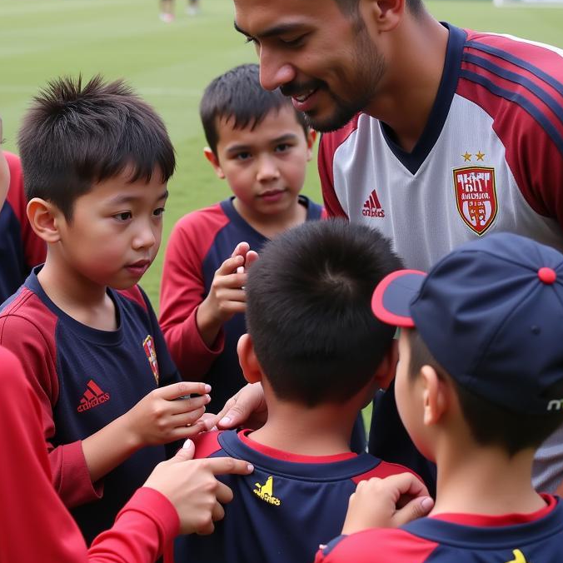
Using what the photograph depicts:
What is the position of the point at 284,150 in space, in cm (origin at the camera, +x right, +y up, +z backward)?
(1, 48, -362)

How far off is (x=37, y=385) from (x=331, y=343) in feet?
2.46

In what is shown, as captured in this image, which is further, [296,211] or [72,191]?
[296,211]

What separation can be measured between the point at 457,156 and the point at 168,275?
141cm

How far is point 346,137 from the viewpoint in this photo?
107 inches

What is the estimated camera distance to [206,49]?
2131cm

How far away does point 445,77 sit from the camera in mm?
2389

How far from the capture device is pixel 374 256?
2.22 metres

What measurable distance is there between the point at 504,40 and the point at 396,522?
1.22 metres

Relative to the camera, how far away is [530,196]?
7.44ft

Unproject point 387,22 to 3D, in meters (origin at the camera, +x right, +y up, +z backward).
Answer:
(0.26, 0.64, -2.46)

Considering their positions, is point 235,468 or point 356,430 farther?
point 356,430

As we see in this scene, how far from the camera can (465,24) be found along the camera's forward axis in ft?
88.9

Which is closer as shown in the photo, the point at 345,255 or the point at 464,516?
the point at 464,516

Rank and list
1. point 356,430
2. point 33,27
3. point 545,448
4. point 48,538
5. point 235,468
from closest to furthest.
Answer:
point 48,538 < point 235,468 < point 545,448 < point 356,430 < point 33,27

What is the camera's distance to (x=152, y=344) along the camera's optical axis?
9.14ft

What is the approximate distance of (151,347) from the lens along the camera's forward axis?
2.76 m

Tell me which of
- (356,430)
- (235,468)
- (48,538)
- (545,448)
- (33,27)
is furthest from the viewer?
(33,27)

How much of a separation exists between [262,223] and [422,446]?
5.98 ft

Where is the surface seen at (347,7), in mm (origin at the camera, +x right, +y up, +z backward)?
(163, 675, -2427)

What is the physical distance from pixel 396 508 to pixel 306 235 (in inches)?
24.8

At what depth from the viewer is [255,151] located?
11.7 ft

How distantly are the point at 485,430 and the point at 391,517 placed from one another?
0.27 metres
